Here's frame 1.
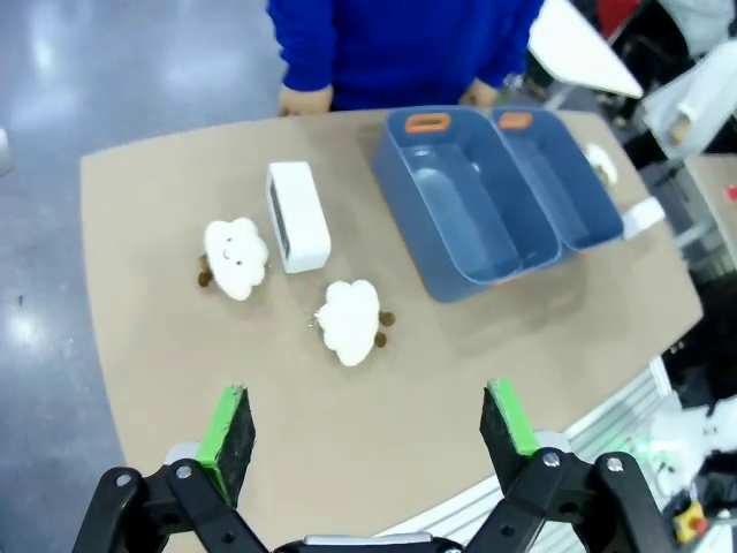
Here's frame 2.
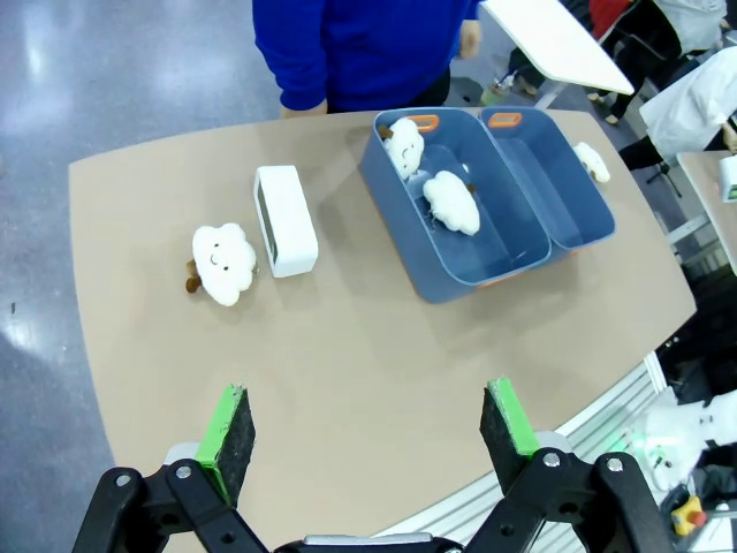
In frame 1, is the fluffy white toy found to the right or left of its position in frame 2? left
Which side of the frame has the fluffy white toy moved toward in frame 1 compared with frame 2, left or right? left
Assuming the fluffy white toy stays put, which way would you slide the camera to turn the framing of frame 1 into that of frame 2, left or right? left
